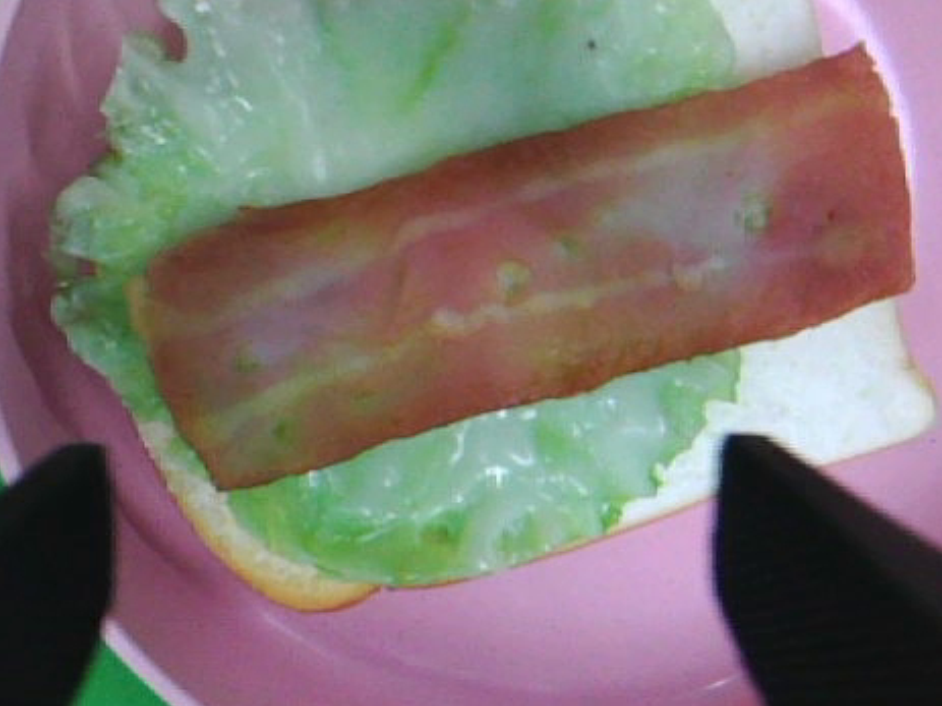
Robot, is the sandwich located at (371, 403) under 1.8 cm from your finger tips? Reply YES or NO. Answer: NO
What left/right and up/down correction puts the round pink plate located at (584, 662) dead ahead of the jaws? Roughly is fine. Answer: 3 cm to the right; 7 cm down
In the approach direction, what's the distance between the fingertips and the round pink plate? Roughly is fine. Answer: 5 cm
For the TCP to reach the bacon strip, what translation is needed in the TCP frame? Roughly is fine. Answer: 3 cm to the right; 1 cm up; 5 cm forward
